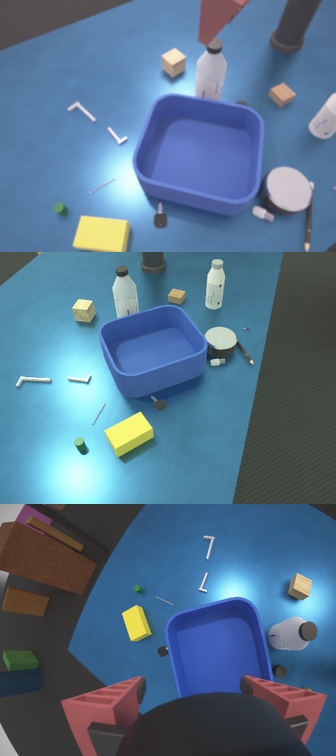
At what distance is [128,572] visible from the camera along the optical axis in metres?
0.515

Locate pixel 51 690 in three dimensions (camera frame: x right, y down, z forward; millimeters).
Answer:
(-1463, 709, 1728)

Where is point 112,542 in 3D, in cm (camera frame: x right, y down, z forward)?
(-56.4, -89.4, 157.4)

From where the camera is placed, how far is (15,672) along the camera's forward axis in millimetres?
1447

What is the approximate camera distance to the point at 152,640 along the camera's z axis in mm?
468

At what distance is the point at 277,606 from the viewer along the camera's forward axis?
0.370m

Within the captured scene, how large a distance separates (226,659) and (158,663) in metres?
0.176

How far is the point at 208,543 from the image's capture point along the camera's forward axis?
44.2 centimetres

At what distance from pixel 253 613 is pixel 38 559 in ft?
4.867

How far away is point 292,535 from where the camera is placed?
36.3 centimetres

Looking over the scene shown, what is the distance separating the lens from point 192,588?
17.54 inches

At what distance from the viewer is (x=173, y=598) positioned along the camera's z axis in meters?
0.460

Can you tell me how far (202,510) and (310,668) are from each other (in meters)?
0.552

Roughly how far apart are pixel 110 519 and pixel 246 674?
6.729 ft

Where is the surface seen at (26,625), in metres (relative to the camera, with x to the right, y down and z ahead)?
(-2.160, -0.120, 2.046)

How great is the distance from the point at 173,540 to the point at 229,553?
0.172 m

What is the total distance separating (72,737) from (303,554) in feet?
8.016

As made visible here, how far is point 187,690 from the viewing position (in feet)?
1.341
